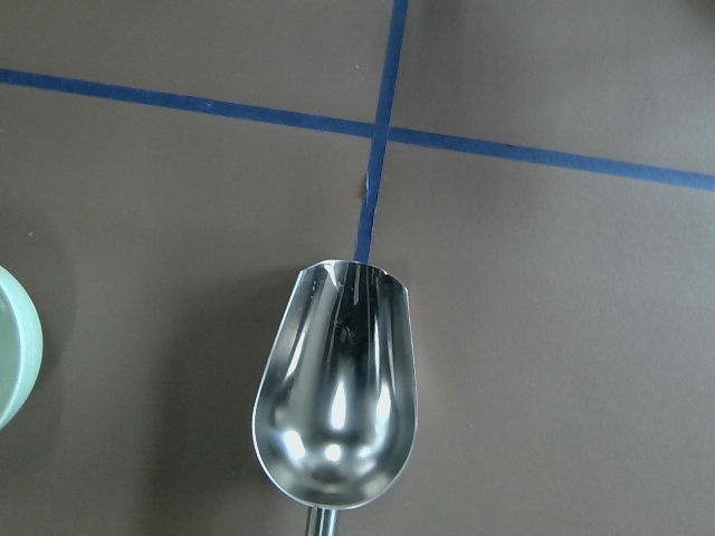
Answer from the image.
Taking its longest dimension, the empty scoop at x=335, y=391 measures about 149 millimetres.
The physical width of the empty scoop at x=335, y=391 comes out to 97 millimetres.
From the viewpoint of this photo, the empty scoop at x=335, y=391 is 319 millimetres away.
